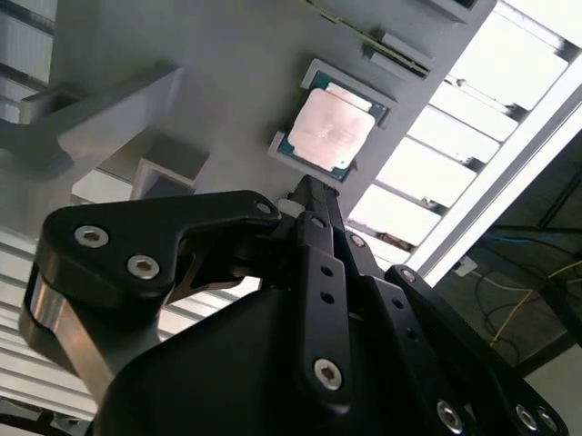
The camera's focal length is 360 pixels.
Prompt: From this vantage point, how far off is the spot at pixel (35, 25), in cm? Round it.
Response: 22 centimetres

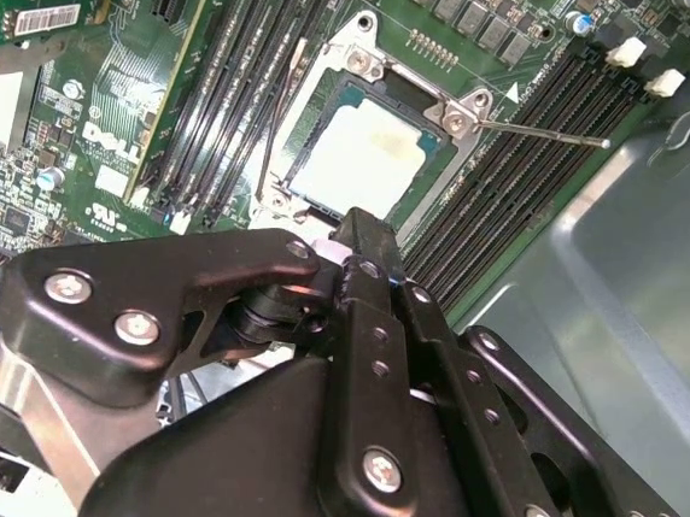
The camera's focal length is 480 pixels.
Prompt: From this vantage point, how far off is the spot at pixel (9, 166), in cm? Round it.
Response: 22 centimetres

